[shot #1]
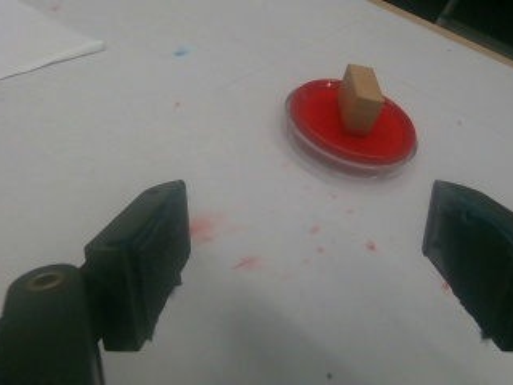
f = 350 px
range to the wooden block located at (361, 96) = 17 centimeters
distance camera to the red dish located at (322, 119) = 19 centimeters
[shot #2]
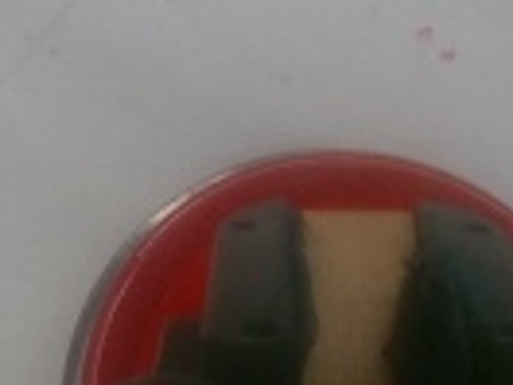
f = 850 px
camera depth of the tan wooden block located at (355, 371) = 9 centimeters
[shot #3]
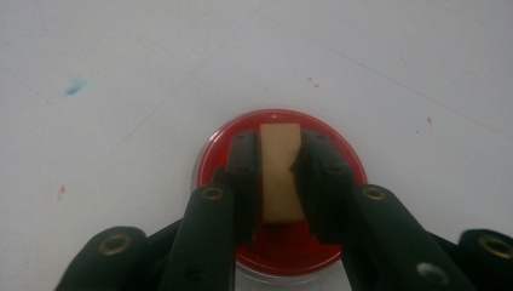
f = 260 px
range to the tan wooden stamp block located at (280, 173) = 9 centimeters
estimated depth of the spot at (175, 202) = 12 centimeters
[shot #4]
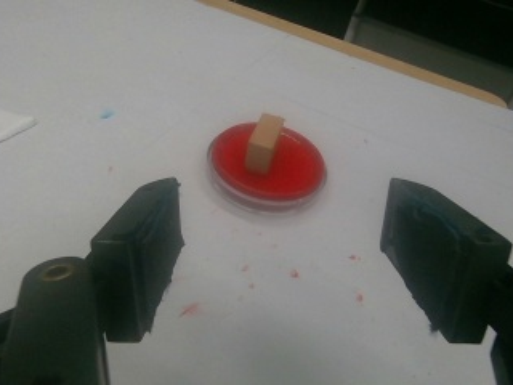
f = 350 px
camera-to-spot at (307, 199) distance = 22 centimeters
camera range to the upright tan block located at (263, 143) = 20 centimeters
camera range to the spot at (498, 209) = 26 centimeters
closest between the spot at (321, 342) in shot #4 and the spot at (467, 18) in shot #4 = The spot at (321, 342) in shot #4
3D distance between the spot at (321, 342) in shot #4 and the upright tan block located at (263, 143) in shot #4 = 11 centimeters
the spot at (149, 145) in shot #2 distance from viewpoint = 15 centimeters
